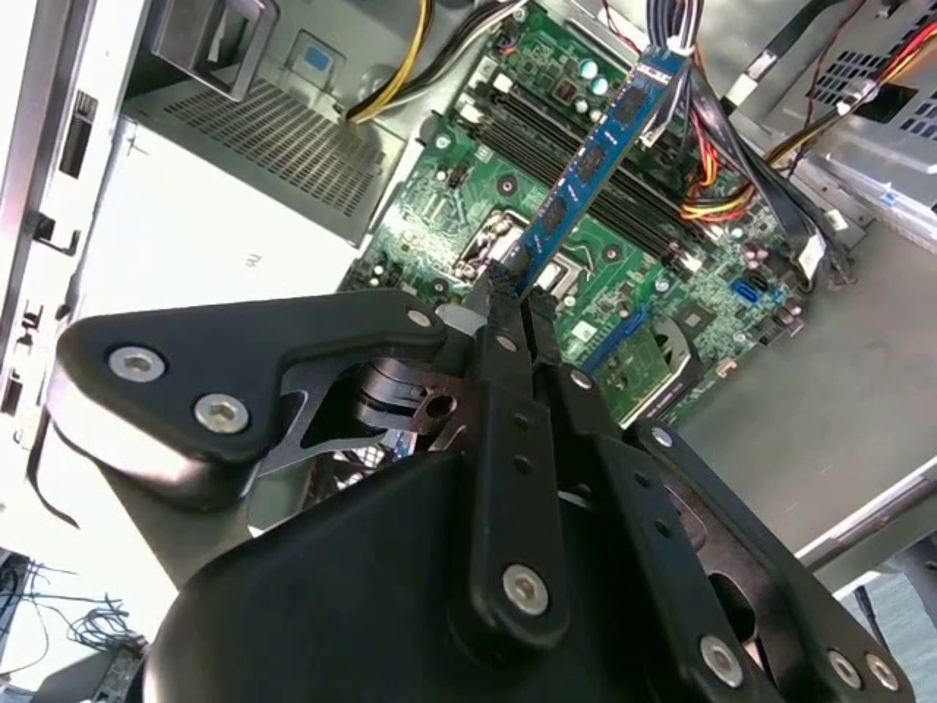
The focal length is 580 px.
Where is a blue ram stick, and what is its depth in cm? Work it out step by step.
Position in the image: (625, 117)
Edges: (519, 277), (669, 52)
Span in the image = √((669 − 519)² + (277 − 52)²) = 270 px
Physical span ≈ 6.9 cm
Distance = focal length × physical span / span in the image = 580 × 6.9 / 270 = 14.8 cm
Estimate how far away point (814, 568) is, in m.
0.26
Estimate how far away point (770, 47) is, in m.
0.24
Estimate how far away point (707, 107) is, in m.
0.25
